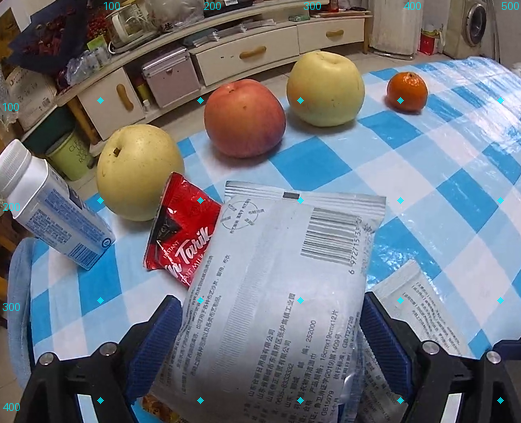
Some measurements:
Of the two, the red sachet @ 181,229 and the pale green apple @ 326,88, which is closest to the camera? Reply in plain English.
That would be the red sachet.
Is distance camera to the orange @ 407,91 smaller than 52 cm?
Yes.
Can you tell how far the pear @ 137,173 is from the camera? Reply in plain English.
The camera is 16.6 cm from the pear @ 137,173.
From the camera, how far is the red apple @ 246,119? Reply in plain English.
Roughly 19.0 cm from the viewpoint.
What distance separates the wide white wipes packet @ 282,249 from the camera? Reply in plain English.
Somewhere near 11.2 cm.
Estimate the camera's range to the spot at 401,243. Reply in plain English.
It's roughly 16.0 cm from the lens.
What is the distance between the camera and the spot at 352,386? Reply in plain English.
Roughly 8.5 cm from the viewpoint.
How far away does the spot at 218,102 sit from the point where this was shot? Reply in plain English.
Roughly 19.4 cm from the viewpoint.
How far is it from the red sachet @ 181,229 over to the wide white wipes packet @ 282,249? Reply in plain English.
About 7.8 cm, straight-line.
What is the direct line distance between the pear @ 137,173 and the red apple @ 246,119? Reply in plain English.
Somewhere around 9.4 cm.
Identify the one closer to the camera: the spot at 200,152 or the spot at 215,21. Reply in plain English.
That would be the spot at 200,152.
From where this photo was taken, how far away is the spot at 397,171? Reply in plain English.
Around 19.7 cm.
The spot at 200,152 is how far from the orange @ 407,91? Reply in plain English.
Just about 24.5 cm.
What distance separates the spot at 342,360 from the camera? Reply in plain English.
8.0 cm, roughly.
